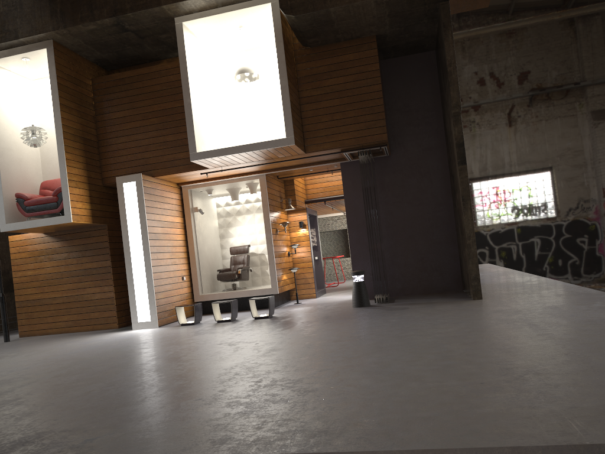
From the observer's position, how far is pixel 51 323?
1143 centimetres

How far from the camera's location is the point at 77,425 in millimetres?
3895

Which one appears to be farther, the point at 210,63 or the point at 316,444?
the point at 210,63

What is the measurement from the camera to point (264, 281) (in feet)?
44.1

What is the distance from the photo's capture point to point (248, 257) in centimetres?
1302

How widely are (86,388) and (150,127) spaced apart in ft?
22.8

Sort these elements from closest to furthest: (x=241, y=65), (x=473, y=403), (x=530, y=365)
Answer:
(x=473, y=403), (x=530, y=365), (x=241, y=65)

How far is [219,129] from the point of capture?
11.0 m

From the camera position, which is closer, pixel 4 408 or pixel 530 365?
pixel 530 365

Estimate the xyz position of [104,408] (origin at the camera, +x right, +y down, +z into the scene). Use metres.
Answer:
(-1.63, 1.28, 4.30)

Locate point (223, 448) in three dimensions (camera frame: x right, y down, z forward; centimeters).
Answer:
(-46, 113, 304)

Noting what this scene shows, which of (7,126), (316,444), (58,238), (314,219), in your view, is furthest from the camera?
(314,219)

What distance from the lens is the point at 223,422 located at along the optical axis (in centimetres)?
356

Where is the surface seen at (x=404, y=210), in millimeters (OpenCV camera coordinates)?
(2178, -906, 11184)

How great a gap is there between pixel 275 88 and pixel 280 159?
1706 millimetres

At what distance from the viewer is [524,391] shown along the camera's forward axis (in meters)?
3.49

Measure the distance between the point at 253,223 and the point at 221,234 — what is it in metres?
0.91

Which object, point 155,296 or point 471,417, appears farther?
point 155,296

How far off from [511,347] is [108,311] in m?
8.74

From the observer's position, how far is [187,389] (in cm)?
467

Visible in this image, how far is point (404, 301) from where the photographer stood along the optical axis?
32.9ft

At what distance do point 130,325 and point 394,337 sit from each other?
283 inches

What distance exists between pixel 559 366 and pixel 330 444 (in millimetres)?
2141
